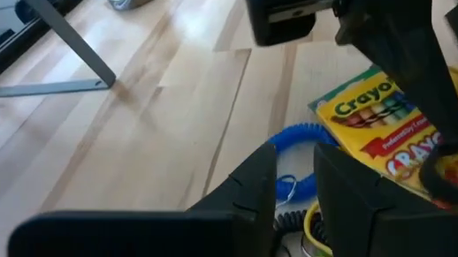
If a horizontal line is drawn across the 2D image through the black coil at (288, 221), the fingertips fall above it.
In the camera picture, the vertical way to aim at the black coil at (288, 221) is down.
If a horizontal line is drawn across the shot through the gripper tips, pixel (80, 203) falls below it.
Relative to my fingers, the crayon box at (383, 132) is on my right.
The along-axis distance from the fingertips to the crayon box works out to 1.6 in.
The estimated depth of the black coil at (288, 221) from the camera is 5.6 in.
